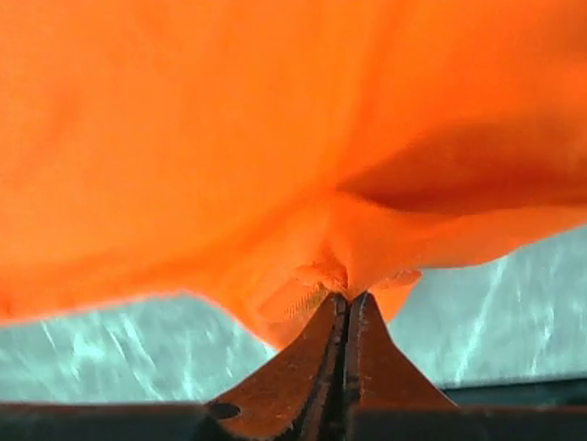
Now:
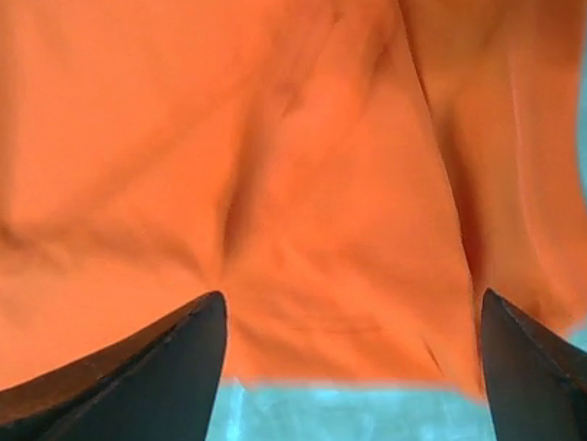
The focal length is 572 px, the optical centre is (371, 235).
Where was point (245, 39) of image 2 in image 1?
out of view
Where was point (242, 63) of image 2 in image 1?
out of view
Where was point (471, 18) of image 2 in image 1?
out of view
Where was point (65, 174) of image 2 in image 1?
out of view
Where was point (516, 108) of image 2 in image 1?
out of view
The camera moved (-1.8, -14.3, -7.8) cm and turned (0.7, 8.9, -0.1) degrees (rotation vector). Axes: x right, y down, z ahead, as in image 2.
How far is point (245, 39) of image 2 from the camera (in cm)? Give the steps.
Same point in image 1: out of view, so can't triangulate
Depth ≈ 20.9 cm
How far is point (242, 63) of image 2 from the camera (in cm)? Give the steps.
Same point in image 1: out of view, so can't triangulate
Depth ≈ 21.4 cm
